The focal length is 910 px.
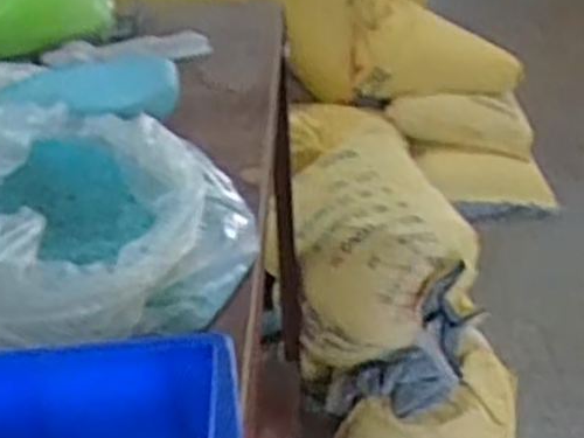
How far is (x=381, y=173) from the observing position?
74.64 inches

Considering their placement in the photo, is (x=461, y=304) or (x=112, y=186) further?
(x=461, y=304)

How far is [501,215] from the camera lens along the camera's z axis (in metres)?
2.58

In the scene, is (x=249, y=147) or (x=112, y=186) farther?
(x=249, y=147)

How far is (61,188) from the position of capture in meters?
0.87

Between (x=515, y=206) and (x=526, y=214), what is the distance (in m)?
0.04

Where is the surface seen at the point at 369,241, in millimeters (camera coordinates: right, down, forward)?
(146, 42, 1696)

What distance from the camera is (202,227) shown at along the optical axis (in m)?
0.78

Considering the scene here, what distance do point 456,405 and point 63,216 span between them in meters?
1.09

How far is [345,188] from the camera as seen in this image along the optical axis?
72.66 inches

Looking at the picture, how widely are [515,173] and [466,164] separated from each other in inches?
5.86

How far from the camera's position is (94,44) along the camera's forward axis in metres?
1.36

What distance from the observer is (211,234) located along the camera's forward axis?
30.66 inches

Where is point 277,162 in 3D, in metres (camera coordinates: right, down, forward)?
(-0.025, -0.098, 1.588)

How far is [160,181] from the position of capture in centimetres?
84.7

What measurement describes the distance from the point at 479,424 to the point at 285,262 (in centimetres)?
49.0

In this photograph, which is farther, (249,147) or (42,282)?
(249,147)

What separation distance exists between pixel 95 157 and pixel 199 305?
0.24m

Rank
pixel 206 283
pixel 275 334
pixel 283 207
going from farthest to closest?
pixel 275 334
pixel 283 207
pixel 206 283

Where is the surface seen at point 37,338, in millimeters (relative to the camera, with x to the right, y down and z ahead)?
(-181, 85, 657)

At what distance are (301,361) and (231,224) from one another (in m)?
1.13

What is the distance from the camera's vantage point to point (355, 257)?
1.68 m

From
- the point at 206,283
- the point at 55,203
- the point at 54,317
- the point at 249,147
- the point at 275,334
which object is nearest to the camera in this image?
the point at 54,317
